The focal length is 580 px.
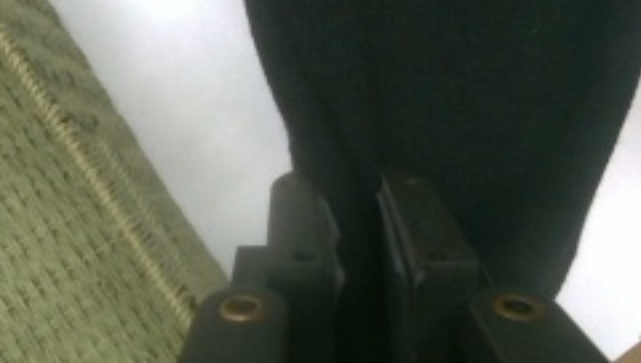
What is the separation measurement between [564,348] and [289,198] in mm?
58

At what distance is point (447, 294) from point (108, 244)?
0.283 metres

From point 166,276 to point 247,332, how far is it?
163 mm

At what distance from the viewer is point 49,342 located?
321mm

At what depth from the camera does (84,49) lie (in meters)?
0.336

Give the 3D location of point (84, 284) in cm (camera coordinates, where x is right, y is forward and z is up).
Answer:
(-13.5, 32.4, -5.9)

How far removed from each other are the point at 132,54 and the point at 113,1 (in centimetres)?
3.4

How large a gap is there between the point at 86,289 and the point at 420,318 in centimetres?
28.7

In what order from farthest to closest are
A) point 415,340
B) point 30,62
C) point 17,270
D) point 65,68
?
point 17,270 > point 65,68 > point 30,62 > point 415,340

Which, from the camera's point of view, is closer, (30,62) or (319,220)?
(319,220)

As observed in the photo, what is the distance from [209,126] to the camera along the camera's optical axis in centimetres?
34.2

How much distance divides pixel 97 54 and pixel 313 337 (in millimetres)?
302

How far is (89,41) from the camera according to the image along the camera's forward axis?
33.7cm

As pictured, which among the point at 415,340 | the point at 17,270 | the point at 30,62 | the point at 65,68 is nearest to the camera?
the point at 415,340

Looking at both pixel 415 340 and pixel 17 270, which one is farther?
pixel 17 270

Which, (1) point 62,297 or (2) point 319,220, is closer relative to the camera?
(2) point 319,220

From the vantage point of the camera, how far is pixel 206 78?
34.3 cm

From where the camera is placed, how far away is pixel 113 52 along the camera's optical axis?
0.338 meters

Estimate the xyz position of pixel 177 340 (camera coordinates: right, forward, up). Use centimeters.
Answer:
(-8.2, 32.8, -9.1)

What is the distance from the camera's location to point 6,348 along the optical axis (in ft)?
1.044

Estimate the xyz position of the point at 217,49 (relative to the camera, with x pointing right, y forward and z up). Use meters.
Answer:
(-0.062, 0.345, 0.079)

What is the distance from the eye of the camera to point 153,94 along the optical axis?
34.0cm

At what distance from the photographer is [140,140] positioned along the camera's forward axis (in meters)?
0.338
